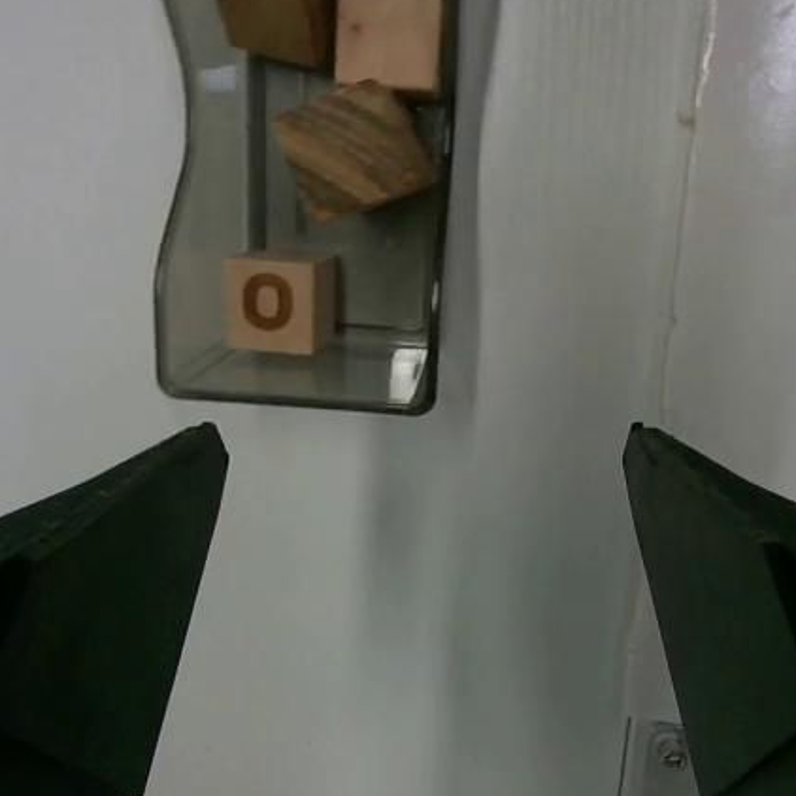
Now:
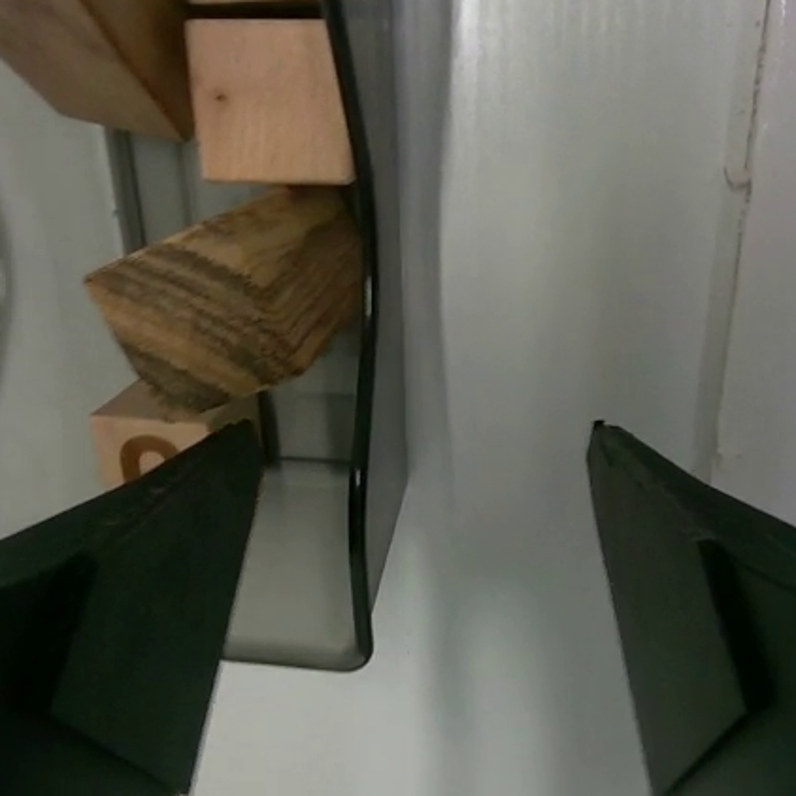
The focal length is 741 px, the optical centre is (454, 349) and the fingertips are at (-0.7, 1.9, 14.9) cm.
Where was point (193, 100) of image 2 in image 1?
[336, 29]
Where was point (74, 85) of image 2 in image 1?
[257, 15]
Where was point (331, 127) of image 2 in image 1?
[428, 54]
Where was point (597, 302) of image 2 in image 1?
[587, 207]
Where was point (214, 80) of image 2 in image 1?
[352, 16]
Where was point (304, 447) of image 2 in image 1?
[365, 318]
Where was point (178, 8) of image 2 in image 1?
out of view
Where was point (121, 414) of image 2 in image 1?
[249, 257]
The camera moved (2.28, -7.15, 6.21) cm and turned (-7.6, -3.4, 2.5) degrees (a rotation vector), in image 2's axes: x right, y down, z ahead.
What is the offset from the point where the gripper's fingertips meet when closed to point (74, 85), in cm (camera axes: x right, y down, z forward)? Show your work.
Same point in image 1: (257, 15)
Lens distortion: small
Without the rotation = (257, 15) rotated by (7.6, 3.4, -2.5) degrees = (274, -96)
Disparity in x = 274 − 74 = 200 px
Pixels from centre = 274 − 454 = -180 px
Depth = (focal length × move right − pixels from centre × move ahead) ÷ disparity = (741 × 2.28 − (-180) × 6.21) ÷ 200 = (1689.48 − (-1117.8)) ÷ 200 = 2807.28 ÷ 200 = 14.0 cm
Right of the camera = (x − centre x) × depth ÷ focal length = (74 − 454) × 14.0 ÷ 741 = -7.2 cm
Down from the camera = (y − centre y) × depth ÷ focal length = (85 − 349) × 14.0 ÷ 741 = -5.0 cm
From the fingertips = (right, down, depth) − fingertips = (-7.2, -5.0, 14.0) − (-0.7, 1.9, 14.9) = (-6.5, -6.9, -0.9) cm
Between the fingers? no
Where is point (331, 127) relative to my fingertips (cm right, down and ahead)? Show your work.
Same point in image 1: (428, 54)
Lens distortion: small
Without the rotation = (428, 54) rotated by (7.6, 3.4, -2.5) degrees = (456, -66)
Disparity in y = -66 − 127 = -193 px
Pixels from centre = -66 − 349 = -415 px
Depth = (focal length × move down − pixels from centre × move ahead) ÷ disparity = (741 × (-7.15) − (-415) × 6.21) ÷ (-193) = (-5298.15 − (-2577.15)) ÷ (-193) = -2721 ÷ (-193) = 14.1 cm
Right of the camera = (x − centre x) × depth ÷ focal length = (331 − 454) × 14.1 ÷ 741 = -2.3 cm
Down from the camera = (y − centre y) × depth ÷ focal length = (127 − 349) × 14.1 ÷ 741 = -4.2 cm
From the fingertips = (right, down, depth) − fingertips = (-2.3, -4.2, 14.1) − (-0.7, 1.9, 14.9) = (-1.6, -6.1, -0.8) cm
Between the fingers? no
